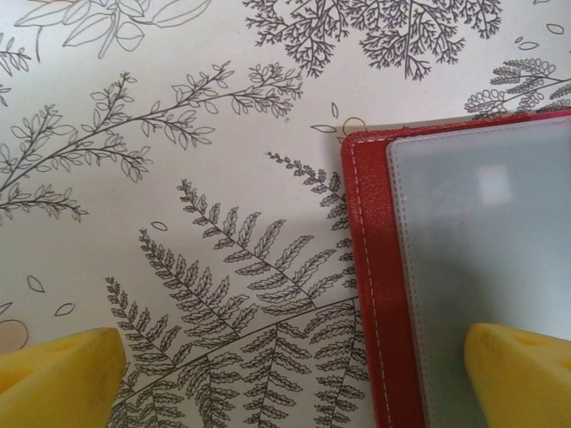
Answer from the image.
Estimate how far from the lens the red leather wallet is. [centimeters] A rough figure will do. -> 10
